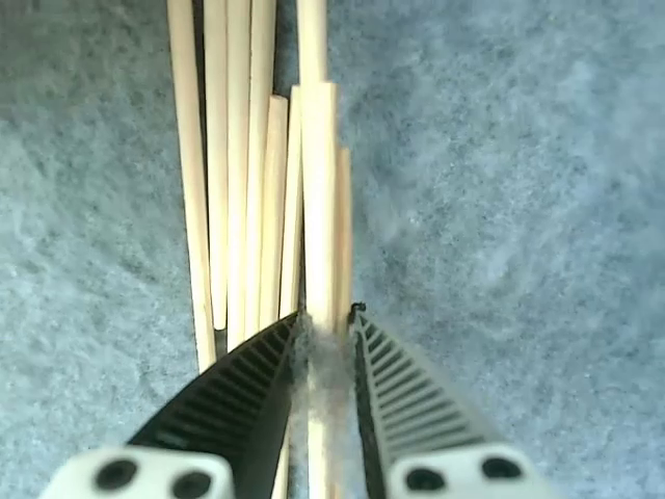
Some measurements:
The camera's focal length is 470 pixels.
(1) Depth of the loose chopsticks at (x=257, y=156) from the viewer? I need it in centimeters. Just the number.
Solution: 12.3
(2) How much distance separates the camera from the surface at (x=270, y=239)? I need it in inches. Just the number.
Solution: 5.2
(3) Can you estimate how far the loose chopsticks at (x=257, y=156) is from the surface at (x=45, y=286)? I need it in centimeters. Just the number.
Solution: 8.6
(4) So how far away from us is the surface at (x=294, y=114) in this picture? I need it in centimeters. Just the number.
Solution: 11.8
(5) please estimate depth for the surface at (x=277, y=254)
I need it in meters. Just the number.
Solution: 0.134
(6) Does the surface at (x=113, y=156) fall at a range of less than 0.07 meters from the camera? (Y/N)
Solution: N
